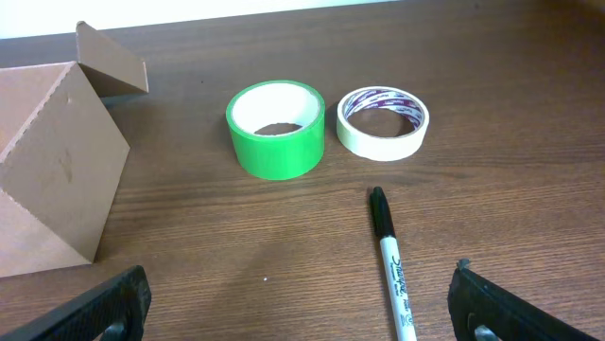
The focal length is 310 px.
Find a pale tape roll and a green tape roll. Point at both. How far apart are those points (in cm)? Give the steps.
Pale tape roll: at (376, 148), depth ≈ 28.7 cm
Green tape roll: at (276, 156), depth ≈ 26.4 cm
Gap across the image ≈ 9.2 cm
Depth gap = 28.7 − 26.4 = 2.3 cm
Total distance = √(gap across the image² + depth gap²) = √(9.2² + 2.3²) = 9.5 cm
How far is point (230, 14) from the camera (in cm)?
55.2
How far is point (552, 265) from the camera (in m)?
0.221
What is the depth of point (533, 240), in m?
0.235
